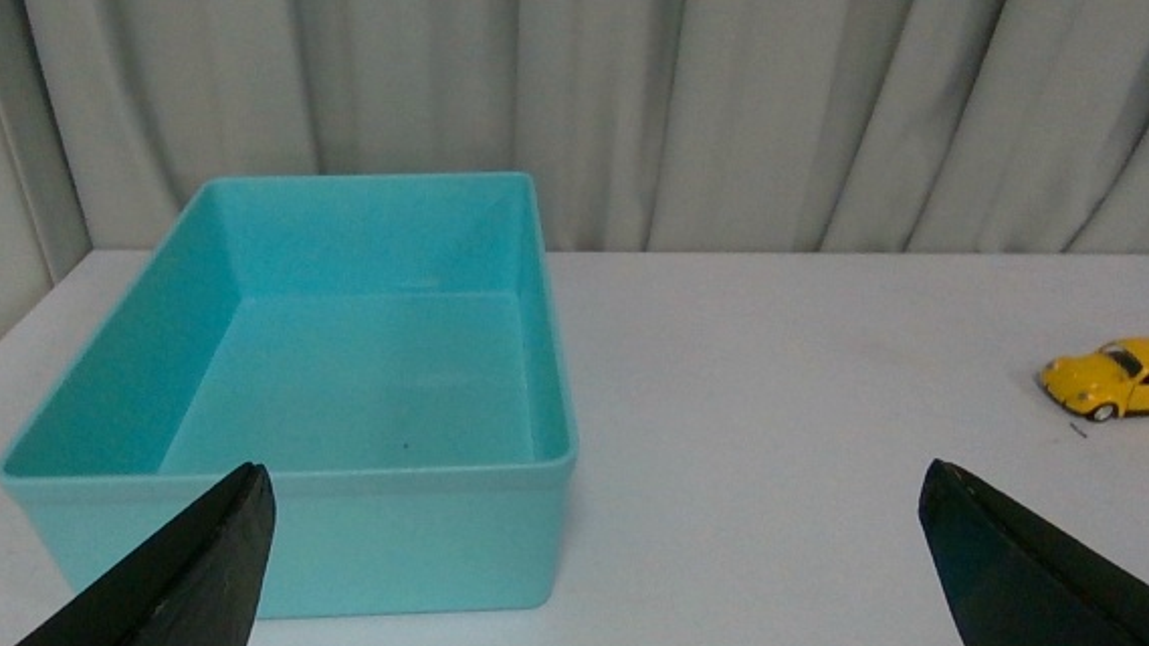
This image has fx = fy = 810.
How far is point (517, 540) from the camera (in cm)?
34.8
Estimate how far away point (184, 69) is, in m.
0.59
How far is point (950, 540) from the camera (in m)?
0.10
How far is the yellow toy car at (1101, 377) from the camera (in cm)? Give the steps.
Physical size ~ 4.4 cm
Edge pixels: (1097, 351), (1108, 419)
Size in the image = sqrt((1108 - 1097)**2 + (419 - 351)**2) = 69 px
Depth = focal length * physical size / size in the image = 810 * 4.4 / 69 = 51.7 cm
